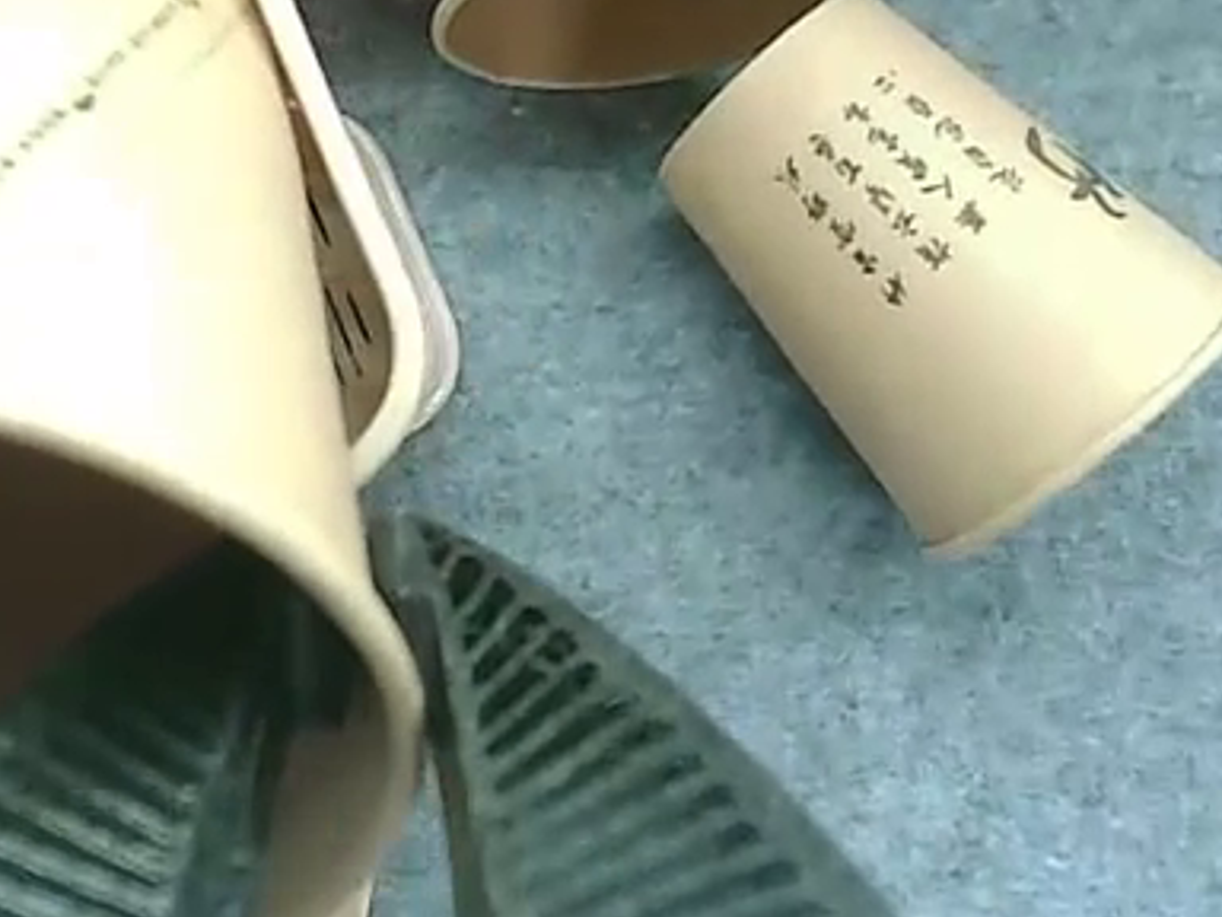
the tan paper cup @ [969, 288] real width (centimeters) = 6
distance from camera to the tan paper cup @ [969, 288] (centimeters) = 24
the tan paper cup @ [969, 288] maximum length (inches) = 3
